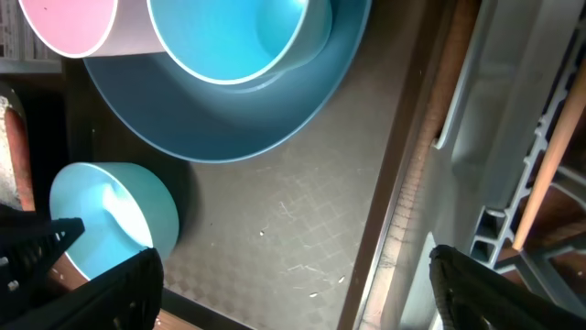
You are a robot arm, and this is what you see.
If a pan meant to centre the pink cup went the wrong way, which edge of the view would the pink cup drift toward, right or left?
left
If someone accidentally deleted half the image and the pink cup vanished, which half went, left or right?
left
